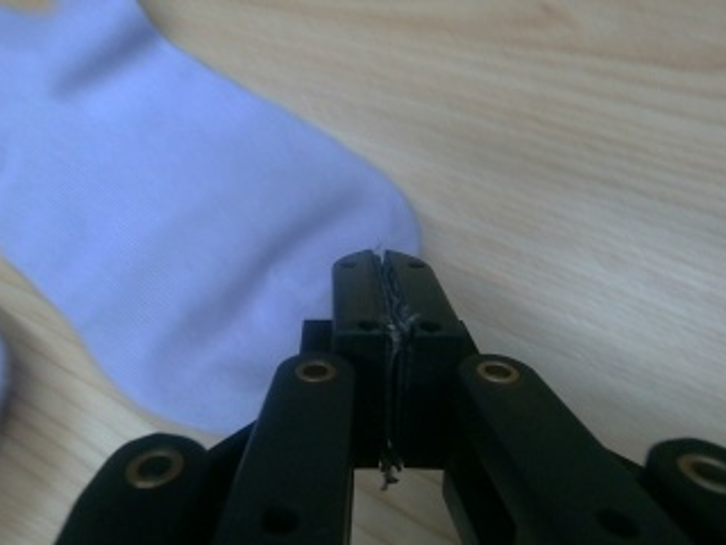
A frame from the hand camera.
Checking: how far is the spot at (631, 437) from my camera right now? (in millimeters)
113mm or so.

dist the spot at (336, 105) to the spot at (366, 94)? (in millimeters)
I'd say 9mm.

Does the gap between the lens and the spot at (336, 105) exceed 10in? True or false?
false

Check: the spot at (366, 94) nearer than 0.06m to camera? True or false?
false

